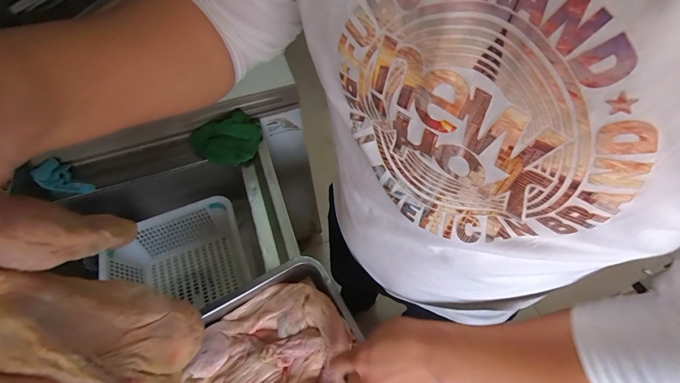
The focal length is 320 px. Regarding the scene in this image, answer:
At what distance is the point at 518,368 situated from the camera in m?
0.264

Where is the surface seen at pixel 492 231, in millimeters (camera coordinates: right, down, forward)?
(115, 30, 243)

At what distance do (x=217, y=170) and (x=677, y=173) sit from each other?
757 mm

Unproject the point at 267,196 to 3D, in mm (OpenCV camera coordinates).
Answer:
(-149, 11, 666)

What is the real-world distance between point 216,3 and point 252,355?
1.435 ft

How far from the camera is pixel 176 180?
751 mm

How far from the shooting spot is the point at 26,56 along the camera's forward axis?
158 millimetres

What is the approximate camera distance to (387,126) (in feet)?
0.809

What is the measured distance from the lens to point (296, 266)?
528 mm

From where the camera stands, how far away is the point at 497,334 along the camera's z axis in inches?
11.86

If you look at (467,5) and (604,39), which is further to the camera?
(467,5)

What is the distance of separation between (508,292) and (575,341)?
58 millimetres

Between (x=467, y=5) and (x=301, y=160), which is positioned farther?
(x=301, y=160)

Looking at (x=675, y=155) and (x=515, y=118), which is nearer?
(x=675, y=155)

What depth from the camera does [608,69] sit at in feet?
0.420

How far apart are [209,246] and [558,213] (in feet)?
2.571

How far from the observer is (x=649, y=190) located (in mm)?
150

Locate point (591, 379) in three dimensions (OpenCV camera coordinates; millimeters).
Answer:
(192, 144, 245)

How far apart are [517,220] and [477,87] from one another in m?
0.100

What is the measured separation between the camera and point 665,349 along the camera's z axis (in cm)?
22.1

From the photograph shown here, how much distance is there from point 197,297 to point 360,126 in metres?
0.659

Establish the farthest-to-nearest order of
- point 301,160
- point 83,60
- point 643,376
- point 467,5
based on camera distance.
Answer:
point 301,160, point 643,376, point 83,60, point 467,5

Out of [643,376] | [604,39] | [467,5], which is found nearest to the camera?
[604,39]
